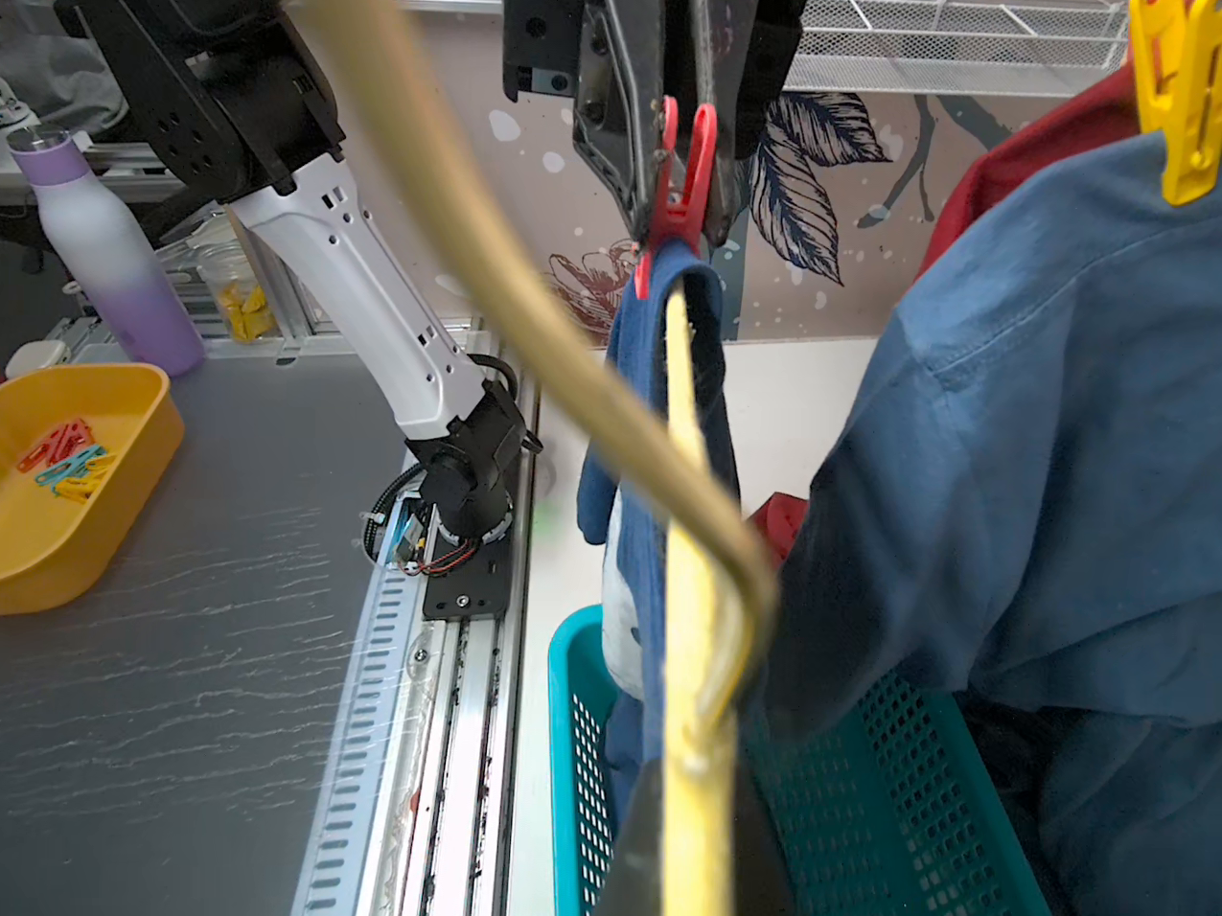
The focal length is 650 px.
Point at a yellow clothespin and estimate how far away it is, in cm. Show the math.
Pixel: (1185, 44)
Edges: (1181, 204), (1189, 7)
Span in the image = sqrt((1189 - 1181)^2 + (204 - 7)^2) = 197 px
Physical span: about 5.1 cm
Distance from the camera = focal length * physical span / span in the image = 650 * 5.1 / 197 = 16.8 cm
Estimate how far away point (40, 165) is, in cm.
59.7
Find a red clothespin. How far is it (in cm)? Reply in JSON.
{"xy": [680, 208], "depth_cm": 16.9}
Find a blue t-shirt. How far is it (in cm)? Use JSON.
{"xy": [1216, 423], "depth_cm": 26.0}
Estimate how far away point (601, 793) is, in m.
0.44
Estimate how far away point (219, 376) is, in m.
0.76
